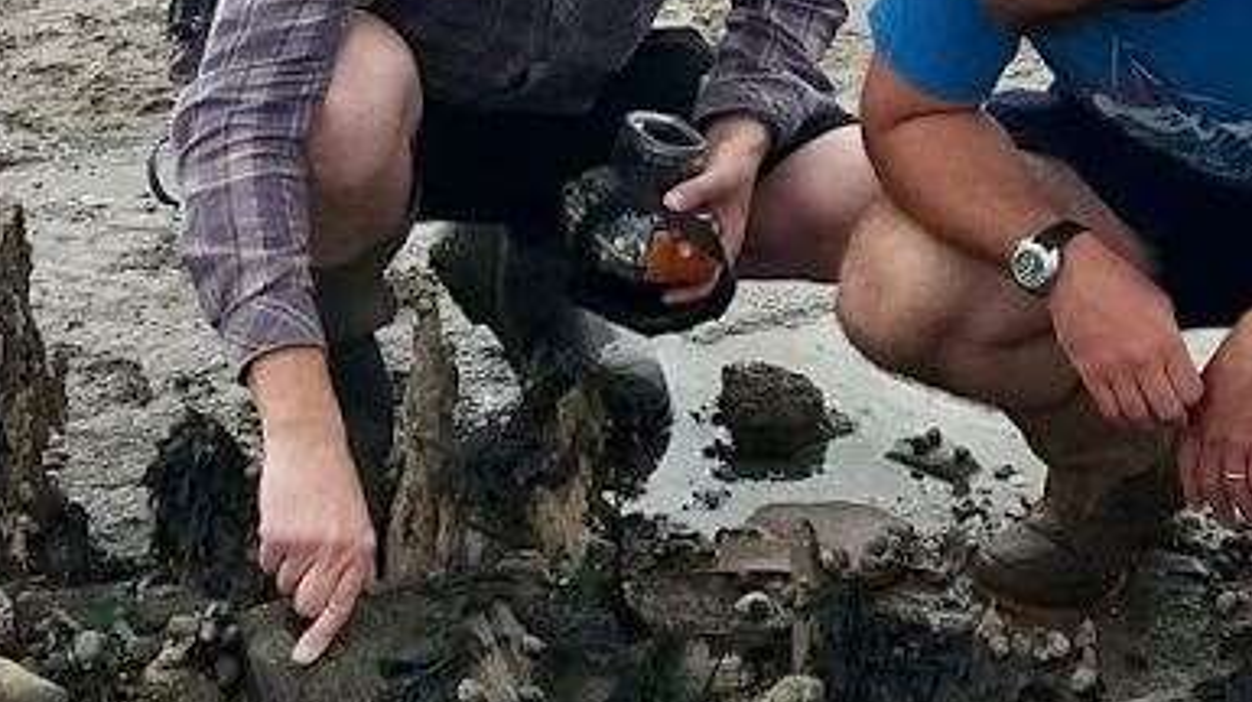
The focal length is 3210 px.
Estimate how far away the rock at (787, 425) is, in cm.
517.2
